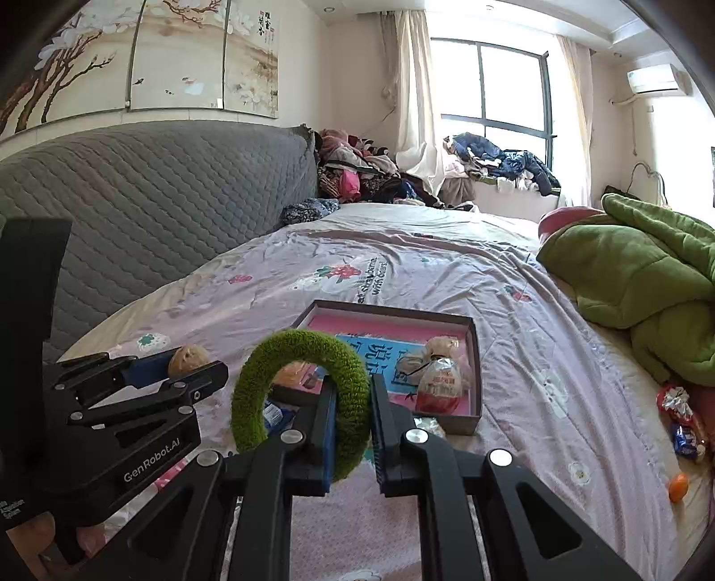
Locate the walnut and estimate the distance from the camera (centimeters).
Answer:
(188,360), 15.0 centimeters

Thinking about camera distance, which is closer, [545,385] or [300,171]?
[545,385]

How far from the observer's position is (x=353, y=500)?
0.727ft

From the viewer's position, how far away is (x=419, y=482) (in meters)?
0.062

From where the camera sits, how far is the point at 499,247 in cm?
85.3

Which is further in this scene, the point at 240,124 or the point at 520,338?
the point at 240,124

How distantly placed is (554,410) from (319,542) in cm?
33.3

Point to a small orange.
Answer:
[678,487]

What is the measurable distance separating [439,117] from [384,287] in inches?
94.07

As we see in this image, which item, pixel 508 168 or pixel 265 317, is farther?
pixel 508 168

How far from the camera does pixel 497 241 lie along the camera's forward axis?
93.2 cm

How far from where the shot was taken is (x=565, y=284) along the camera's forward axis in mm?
606

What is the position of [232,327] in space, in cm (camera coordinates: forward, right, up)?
(50.3, -24.1, -2.9)

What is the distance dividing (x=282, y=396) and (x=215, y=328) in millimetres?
248

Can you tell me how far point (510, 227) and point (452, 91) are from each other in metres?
2.577

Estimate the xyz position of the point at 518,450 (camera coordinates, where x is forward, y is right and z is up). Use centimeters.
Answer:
(25.1, 19.3, -16.3)

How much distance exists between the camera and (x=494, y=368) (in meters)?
0.385

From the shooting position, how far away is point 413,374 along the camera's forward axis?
1.188 ft

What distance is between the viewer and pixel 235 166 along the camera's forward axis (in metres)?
1.005

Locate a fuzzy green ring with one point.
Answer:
(304, 398)
